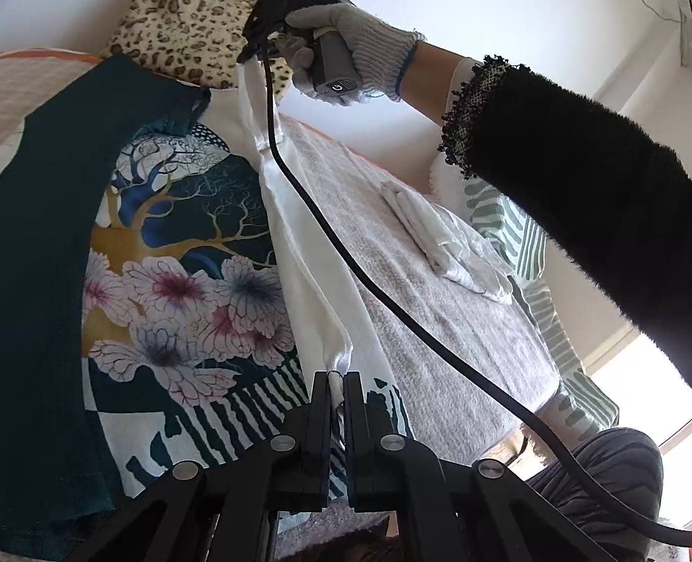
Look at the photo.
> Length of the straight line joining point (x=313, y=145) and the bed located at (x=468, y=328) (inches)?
roughly 13.9 in
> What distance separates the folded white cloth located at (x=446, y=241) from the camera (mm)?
roughly 393 mm
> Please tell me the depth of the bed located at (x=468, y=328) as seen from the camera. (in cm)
roughly 32.2 cm
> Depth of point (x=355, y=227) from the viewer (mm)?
roughly 319 mm
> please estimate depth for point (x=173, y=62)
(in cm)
roughly 37.1 cm
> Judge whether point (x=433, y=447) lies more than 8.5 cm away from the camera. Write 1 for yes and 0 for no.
1
